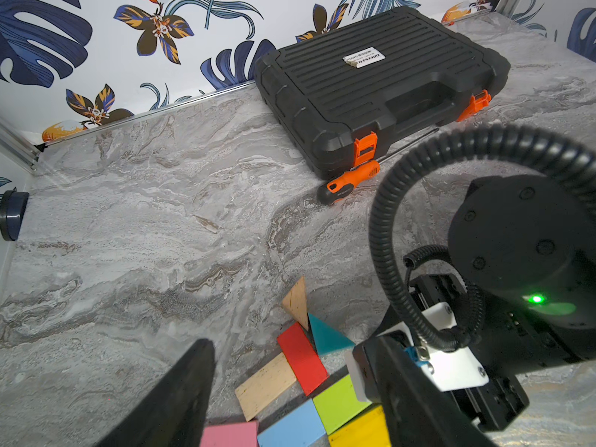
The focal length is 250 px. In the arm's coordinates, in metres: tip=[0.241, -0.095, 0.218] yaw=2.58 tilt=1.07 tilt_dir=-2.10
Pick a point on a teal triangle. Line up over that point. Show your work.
Teal triangle: at (329, 339)
Where the gripper would land: (307, 378)
Gap right in the picture ≈ 0.024 m
Gap up in the picture ≈ 0.034 m
Picture right, in the arm's axes = (cos(yaw), sin(yaw)) = (cos(2.58), sin(2.58)) = (-0.846, 0.533)
Picture up, in the arm's axes = (-sin(yaw), cos(yaw)) = (-0.533, -0.846)
Move = gap right · picture right + gap up · picture up = 0.024 · (-0.846, 0.533) + 0.034 · (-0.533, -0.846) = (-0.038, -0.016) m
Target = tip + move = (0.241, -0.095) + (-0.038, -0.016) = (0.203, -0.111) m
Distance to move = √((-0.038)² + (-0.016)²) = 0.041 m
Lined up to begin with (within 0.02 m)? 0.041 ≥ 0.02, so no
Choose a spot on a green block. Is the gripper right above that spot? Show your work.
Green block: at (339, 407)
Where the gripper would land: (307, 378)
Gap right in the picture ≈ 0.030 m
Gap up in the picture ≈ -0.023 m
Picture right, in the arm's axes = (cos(yaw), sin(yaw)) = (cos(2.58), sin(2.58)) = (-0.846, 0.533)
Picture up, in the arm's axes = (-sin(yaw), cos(yaw)) = (-0.533, -0.846)
Move = gap right · picture right + gap up · picture up = 0.030 · (-0.846, 0.533) + (-0.023) · (-0.533, -0.846) = (-0.013, 0.035) m
Target = tip + move = (0.241, -0.095) + (-0.013, 0.035) = (0.228, -0.060) m
Distance to move = √((-0.013)² + 0.035²) = 0.037 m
Lined up (within 0.02 m)? 0.037 ≥ 0.02, so no
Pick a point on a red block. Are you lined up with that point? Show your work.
Red block: at (304, 360)
Where the gripper would land: (307, 378)
Gap right in the picture ≈ -0.004 m
Gap up in the picture ≈ 0.015 m
Picture right, in the arm's axes = (cos(yaw), sin(yaw)) = (cos(2.58), sin(2.58)) = (-0.846, 0.533)
Picture up, in the arm's axes = (-sin(yaw), cos(yaw)) = (-0.533, -0.846)
Move = gap right · picture right + gap up · picture up = -0.004 · (-0.846, 0.533) + 0.015 · (-0.533, -0.846) = (-0.005, -0.015) m
Target = tip + move = (0.241, -0.095) + (-0.005, -0.015) = (0.236, -0.110) m
Distance to move = √((-0.005)² + (-0.015)²) = 0.016 m
Lined up (within 0.02 m)? 0.016 < 0.02, so yes
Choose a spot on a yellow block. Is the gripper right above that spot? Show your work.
Yellow block: at (364, 432)
Where the gripper would land: (307, 378)
Gap right in the picture ≈ 0.051 m
Gap up in the picture ≈ -0.040 m
Picture right, in the arm's axes = (cos(yaw), sin(yaw)) = (cos(2.58), sin(2.58)) = (-0.846, 0.533)
Picture up, in the arm's axes = (-sin(yaw), cos(yaw)) = (-0.533, -0.846)
Move = gap right · picture right + gap up · picture up = 0.051 · (-0.846, 0.533) + (-0.040) · (-0.533, -0.846) = (-0.022, 0.061) m
Target = tip + move = (0.241, -0.095) + (-0.022, 0.061) = (0.219, -0.034) m
Distance to move = √((-0.022)² + 0.061²) = 0.065 m
Lined up (within 0.02 m)? 0.065 ≥ 0.02, so no
